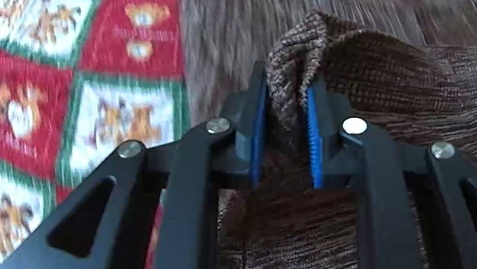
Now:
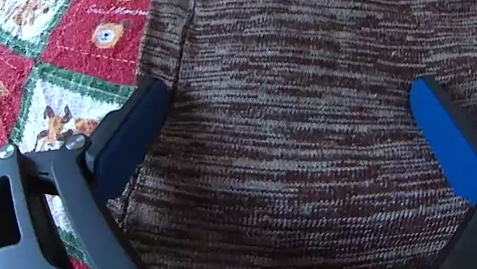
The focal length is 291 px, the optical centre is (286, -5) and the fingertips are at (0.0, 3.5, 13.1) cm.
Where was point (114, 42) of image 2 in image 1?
[148, 54]
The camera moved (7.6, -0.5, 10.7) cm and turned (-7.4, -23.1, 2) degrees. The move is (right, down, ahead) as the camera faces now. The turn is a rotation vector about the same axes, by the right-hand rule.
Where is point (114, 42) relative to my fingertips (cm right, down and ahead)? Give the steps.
In image 1: (148, 54)
Lens distortion: large, but it mostly cancels out here
Corrected for the turn = (148, 54) rotated by (7.4, 23.1, -2) degrees = (277, 14)
Disparity in x = 277 - 114 = 163 px
Pixels from centre = 277 - 286 = -9 px
Depth = (focal length * move right - pixels from centre * move ahead) / disparity = (291 * 7.6 - (-9) * 10.7) / 163 = (2211.6 - (-96.3)) / 163 = 2307.9 / 163 = 14.2 cm
Right of the camera ≈ -9.7 cm
Down from the camera ≈ 2.7 cm
Offset = (right, down, depth) - fingertips = (-9.7, 2.7, 14.2) - (0.0, 3.5, 13.1) = (-9.7, -0.8, 1.1) cm
Would the fingertips close on that exact spot? no
